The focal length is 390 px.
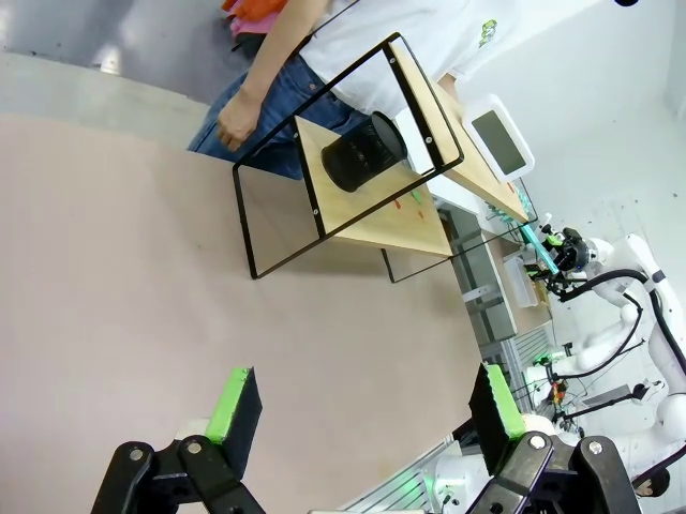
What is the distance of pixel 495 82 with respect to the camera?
8.466 feet

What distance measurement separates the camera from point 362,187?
62.3cm

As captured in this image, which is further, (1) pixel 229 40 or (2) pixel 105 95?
(1) pixel 229 40

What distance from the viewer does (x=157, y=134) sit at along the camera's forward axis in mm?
1561

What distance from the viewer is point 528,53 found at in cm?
234.5

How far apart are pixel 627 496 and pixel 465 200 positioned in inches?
76.36

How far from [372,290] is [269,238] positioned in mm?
289

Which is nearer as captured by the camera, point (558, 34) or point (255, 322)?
point (255, 322)

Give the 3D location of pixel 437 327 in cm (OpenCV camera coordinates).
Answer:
(24.1, 13.8, 104.5)

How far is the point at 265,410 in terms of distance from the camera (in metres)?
0.530

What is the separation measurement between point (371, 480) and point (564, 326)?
3120 mm

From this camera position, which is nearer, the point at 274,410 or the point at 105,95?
the point at 274,410

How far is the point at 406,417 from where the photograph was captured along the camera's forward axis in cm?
77.8

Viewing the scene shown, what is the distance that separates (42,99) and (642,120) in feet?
15.836

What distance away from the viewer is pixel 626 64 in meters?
2.460

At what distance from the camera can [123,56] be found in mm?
1527

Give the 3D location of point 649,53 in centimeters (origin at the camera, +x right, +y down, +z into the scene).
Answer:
(273.3, -205.7, 231.3)

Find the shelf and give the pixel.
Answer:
[370,209]
